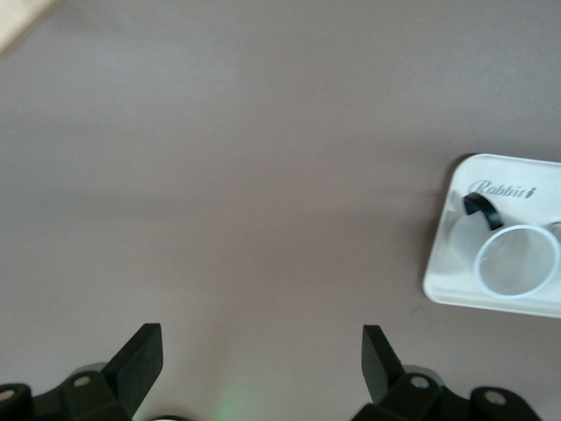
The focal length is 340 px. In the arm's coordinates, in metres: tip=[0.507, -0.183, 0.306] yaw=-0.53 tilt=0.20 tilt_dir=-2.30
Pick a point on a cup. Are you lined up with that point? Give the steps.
Cup: pixel (513, 260)
Going straight down, the gripper lands at: (284, 194)
Gap right in the picture ≈ 0.307 m
Gap up in the picture ≈ -0.089 m
Picture right, in the arm's axes = (cos(yaw), sin(yaw)) = (cos(-0.53), sin(-0.53)) = (0.863, -0.506)
Picture up, in the arm's axes = (-sin(yaw), cos(yaw)) = (0.506, 0.863)
Move = gap right × picture right + gap up × picture up = 0.307 × (0.863, -0.506) + (-0.089) × (0.506, 0.863) = (0.220, -0.232) m
Target = tip + move = (0.507, -0.183) + (0.220, -0.232) = (0.727, -0.415) m
Distance to move = √(0.220² + (-0.232)²) = 0.320 m
Lined up (within 0.02 m)? 0.320 ≥ 0.02, so no
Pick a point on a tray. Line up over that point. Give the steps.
Tray: pixel (521, 186)
Going straight down, the gripper lands at: (284, 194)
Gap right in the picture ≈ 0.315 m
Gap up in the picture ≈ 0.008 m
Picture right, in the arm's axes = (cos(yaw), sin(yaw)) = (cos(-0.53), sin(-0.53)) = (0.863, -0.506)
Picture up, in the arm's axes = (-sin(yaw), cos(yaw)) = (0.506, 0.863)
Move = gap right × picture right + gap up × picture up = 0.315 × (0.863, -0.506) + 0.008 × (0.506, 0.863) = (0.276, -0.152) m
Target = tip + move = (0.507, -0.183) + (0.276, -0.152) = (0.783, -0.335) m
Distance to move = √(0.276² + (-0.152)²) = 0.315 m
Lined up before the move (within 0.02 m)? 0.315 ≥ 0.02, so no
